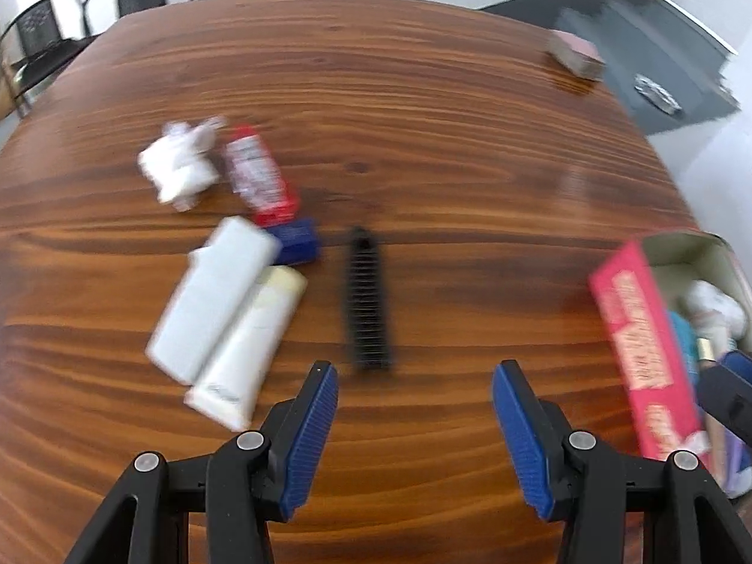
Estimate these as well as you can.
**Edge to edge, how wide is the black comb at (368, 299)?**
I'd estimate 0.027m.

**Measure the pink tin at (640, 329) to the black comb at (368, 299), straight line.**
Approximately 0.197m.

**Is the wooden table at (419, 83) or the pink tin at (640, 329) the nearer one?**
It looks like the pink tin is nearer.

